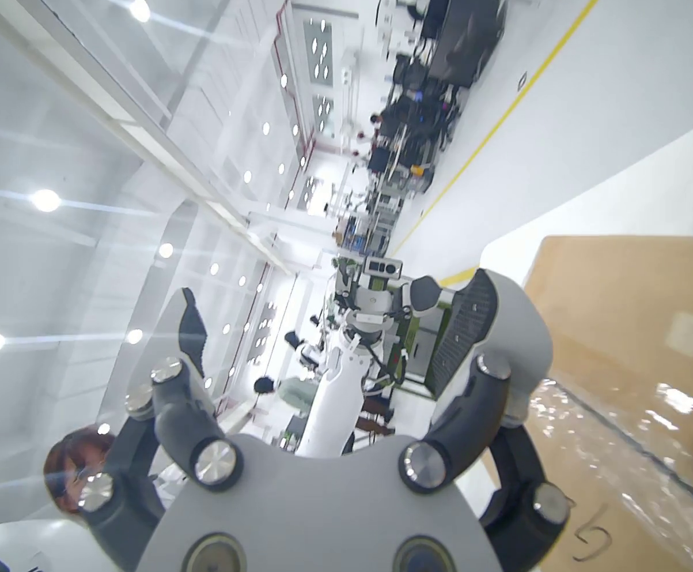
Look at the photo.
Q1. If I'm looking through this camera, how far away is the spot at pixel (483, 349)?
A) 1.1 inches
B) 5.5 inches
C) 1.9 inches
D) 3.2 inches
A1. D

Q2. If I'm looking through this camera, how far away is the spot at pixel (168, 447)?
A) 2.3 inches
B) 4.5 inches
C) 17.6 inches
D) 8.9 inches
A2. A

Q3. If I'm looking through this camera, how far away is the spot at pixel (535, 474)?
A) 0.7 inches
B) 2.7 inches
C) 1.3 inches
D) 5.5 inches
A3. B

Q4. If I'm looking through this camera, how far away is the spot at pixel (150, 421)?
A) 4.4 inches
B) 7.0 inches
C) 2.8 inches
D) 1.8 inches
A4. C

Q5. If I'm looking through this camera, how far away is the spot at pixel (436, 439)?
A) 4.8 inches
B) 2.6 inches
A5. B

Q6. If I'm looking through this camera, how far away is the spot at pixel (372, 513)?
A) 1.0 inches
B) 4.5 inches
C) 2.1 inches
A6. C

